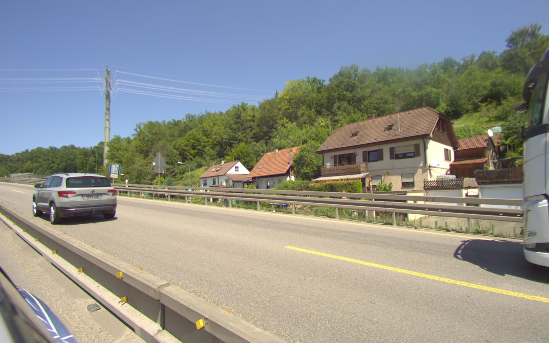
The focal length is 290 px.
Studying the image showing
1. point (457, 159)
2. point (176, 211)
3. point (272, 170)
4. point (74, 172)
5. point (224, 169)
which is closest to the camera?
point (74, 172)

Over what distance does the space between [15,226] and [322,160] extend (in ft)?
113

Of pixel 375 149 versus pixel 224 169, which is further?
pixel 224 169

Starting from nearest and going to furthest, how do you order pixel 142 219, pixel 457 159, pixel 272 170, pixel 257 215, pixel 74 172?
1. pixel 74 172
2. pixel 142 219
3. pixel 257 215
4. pixel 457 159
5. pixel 272 170

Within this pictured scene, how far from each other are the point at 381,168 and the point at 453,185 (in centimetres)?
716

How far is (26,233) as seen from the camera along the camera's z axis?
6628mm

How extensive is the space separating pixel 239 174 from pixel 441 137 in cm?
3828

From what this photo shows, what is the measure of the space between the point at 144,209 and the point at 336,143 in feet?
86.1

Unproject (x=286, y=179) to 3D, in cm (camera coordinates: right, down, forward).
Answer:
(240, 122, 4200)

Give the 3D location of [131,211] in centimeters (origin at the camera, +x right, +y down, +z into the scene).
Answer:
(-413, 118, 850)

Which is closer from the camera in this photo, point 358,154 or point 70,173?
point 70,173

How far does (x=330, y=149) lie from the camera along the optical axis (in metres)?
34.6

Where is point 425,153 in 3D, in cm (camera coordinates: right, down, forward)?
(1458, -153, 2676)

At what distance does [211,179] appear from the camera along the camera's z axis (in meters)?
60.8

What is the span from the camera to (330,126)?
6656 cm

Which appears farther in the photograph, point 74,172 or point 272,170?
point 272,170

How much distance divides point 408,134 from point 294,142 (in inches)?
1105

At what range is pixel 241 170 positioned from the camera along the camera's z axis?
5962cm

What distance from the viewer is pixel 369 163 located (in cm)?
3087

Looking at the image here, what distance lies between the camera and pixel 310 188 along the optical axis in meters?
31.8

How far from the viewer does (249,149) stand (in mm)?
75808

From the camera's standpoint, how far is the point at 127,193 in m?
8.54

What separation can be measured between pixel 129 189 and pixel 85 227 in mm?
1592
